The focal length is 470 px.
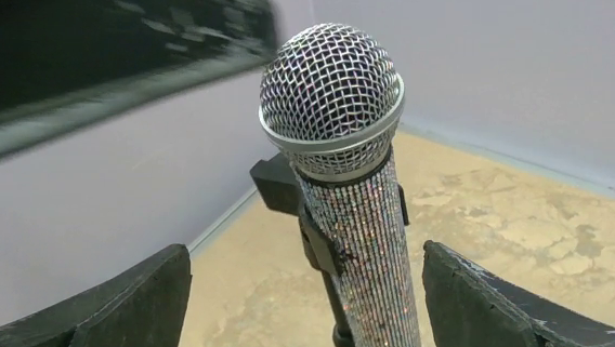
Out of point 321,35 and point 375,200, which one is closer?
point 321,35

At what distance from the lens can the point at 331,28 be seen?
16.1cm

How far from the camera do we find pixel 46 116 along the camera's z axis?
7.0cm

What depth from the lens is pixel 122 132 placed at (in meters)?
0.569

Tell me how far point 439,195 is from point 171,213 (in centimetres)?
36.7

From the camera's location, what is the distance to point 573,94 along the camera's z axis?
554mm

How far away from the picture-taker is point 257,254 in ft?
2.001

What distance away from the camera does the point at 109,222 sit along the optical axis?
0.590m

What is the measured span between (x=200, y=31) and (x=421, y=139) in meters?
0.651

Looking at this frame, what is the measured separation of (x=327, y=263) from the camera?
209 mm

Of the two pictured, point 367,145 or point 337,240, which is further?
point 337,240

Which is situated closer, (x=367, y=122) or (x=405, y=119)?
(x=367, y=122)

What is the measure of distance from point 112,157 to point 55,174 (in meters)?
0.067

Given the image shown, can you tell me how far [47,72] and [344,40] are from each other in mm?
103

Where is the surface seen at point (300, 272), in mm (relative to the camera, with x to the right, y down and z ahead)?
(-9, 123, 575)

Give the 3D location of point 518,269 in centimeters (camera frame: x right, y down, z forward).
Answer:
(23.5, 10.8, 51.8)

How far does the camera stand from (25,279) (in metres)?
0.529
